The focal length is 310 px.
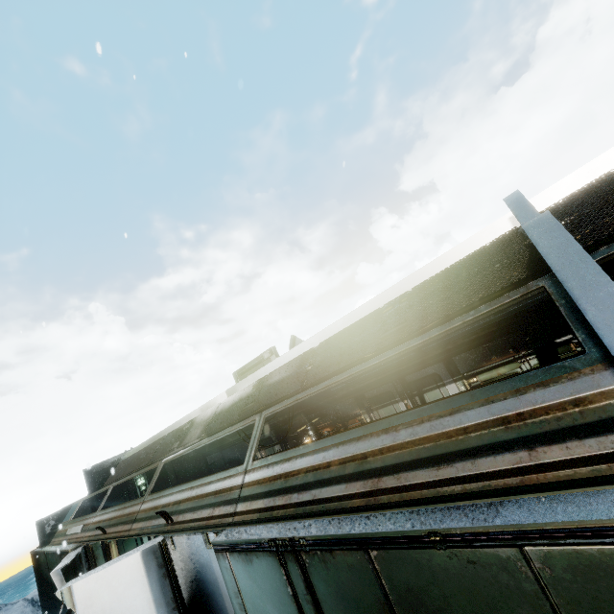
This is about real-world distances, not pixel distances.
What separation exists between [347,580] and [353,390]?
28.3 feet

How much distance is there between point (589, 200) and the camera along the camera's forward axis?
10.1 feet

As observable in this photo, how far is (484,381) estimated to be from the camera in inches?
357

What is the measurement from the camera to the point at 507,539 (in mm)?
1429

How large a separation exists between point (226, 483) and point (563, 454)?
11.9 feet

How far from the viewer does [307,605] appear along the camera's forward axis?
232 centimetres

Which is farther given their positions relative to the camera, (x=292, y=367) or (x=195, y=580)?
(x=292, y=367)

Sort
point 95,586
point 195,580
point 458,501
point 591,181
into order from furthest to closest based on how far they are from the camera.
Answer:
point 95,586
point 195,580
point 591,181
point 458,501

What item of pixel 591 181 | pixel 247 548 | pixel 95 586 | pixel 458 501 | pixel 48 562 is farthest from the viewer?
pixel 48 562

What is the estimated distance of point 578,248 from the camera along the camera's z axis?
5.97ft

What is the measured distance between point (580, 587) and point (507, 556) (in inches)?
10.0

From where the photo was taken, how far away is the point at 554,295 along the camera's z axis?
2.05 metres

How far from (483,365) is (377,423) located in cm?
786

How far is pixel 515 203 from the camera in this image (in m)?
3.51

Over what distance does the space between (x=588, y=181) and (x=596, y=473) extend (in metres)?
3.43

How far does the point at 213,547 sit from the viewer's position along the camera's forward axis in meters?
3.10

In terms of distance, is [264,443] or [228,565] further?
[264,443]

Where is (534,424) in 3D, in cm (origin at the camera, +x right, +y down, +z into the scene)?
(128, 66, 172)

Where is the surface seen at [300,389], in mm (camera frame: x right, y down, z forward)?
(-101, 1338, 4949)

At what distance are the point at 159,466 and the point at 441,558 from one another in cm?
624

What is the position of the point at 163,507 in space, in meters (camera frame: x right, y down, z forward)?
(-2.31, 3.24, 4.95)

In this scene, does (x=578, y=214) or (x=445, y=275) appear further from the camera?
(x=445, y=275)

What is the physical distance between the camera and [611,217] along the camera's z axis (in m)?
2.74
